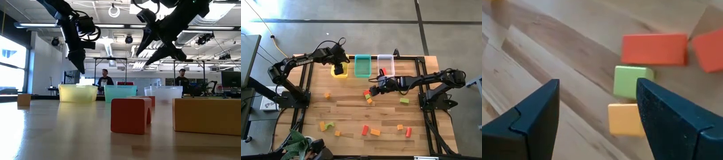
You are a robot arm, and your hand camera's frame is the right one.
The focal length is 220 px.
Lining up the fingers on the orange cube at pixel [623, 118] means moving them 3.2 cm to the right and 7.9 cm down.
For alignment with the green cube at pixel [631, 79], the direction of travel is right.
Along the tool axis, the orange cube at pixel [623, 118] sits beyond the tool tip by 7.5 cm.
